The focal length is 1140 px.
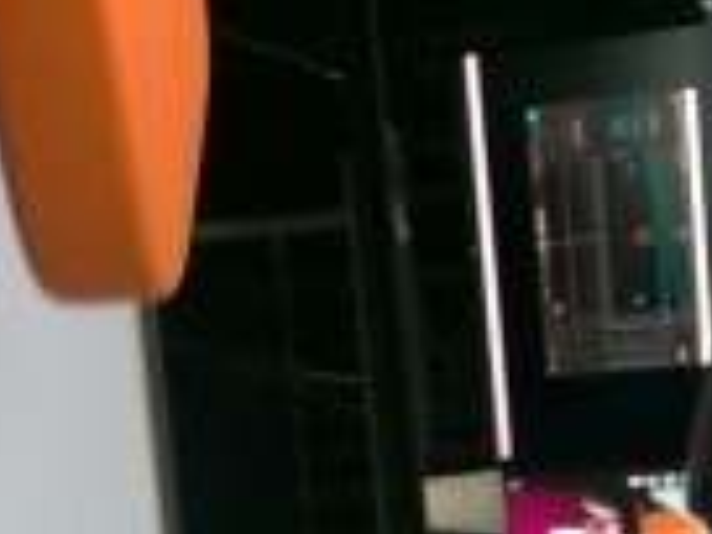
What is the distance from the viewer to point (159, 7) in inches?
4.07

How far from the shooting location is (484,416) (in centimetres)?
154.2

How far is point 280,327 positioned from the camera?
172.6 cm

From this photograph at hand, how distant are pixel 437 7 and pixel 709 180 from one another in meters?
0.38

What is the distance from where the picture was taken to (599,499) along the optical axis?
61.13 inches

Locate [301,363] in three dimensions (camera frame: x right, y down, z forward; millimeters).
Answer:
(-88, 142, 1727)

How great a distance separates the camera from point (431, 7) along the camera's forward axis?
4.673 ft

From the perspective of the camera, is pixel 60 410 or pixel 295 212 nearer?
pixel 60 410

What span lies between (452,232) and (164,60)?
4.651 ft

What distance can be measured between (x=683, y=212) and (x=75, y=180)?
1459 mm

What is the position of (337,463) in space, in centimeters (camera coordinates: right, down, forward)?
(-3.6, 29.1, 175.9)

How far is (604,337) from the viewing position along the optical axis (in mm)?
1518

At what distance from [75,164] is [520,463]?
4.900ft

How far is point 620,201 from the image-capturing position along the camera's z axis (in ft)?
4.89

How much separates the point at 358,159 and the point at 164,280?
3.284 feet

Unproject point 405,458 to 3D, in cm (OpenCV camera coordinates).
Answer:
(3.9, 17.6, 111.3)

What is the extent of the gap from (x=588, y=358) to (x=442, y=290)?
0.19m

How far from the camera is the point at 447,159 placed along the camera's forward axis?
1502 mm

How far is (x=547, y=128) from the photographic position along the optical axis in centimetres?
147.8
